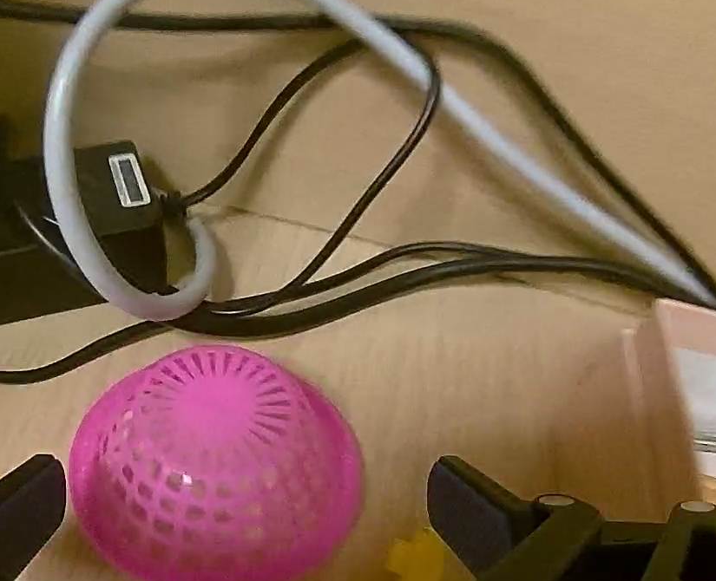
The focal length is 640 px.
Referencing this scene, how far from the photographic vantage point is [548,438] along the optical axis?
21.4 centimetres

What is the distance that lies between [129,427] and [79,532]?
3.6 centimetres

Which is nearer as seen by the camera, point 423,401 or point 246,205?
point 423,401

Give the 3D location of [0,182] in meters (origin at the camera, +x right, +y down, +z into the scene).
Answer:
(-0.123, -0.039, 0.200)

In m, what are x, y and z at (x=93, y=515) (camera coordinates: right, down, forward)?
(-0.068, 0.060, 0.153)

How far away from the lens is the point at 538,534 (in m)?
0.084

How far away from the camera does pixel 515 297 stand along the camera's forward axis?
25.9cm

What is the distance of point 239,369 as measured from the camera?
0.557 feet

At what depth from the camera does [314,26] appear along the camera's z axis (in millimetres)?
193

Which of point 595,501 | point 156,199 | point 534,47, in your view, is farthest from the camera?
point 156,199

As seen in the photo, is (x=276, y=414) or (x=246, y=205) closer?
(x=276, y=414)

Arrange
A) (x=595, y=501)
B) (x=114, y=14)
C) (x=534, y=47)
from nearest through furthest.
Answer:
(x=114, y=14)
(x=595, y=501)
(x=534, y=47)

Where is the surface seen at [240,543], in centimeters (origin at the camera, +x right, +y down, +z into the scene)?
(-2.8, 6.3, 15.1)

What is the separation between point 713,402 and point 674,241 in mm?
63

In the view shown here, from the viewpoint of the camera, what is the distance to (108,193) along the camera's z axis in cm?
20.9

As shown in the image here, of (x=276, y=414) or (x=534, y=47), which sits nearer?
(x=276, y=414)

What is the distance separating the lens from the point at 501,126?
0.211 m

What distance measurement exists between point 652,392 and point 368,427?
0.089 meters

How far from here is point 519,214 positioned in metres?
0.242

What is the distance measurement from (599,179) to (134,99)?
17.0cm

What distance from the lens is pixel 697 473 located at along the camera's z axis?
134 mm

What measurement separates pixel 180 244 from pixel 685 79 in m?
0.190

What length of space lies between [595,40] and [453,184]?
76 mm
